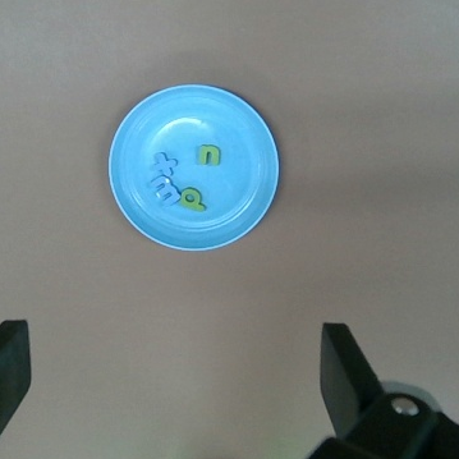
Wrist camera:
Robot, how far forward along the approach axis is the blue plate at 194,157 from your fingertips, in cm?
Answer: 44.0
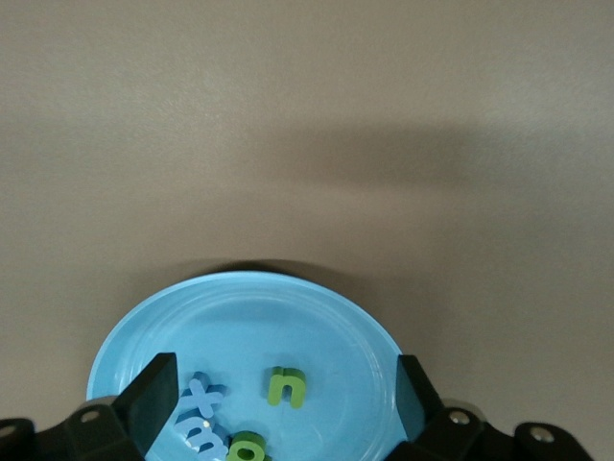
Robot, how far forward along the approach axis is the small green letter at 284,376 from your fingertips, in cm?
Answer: 6.4
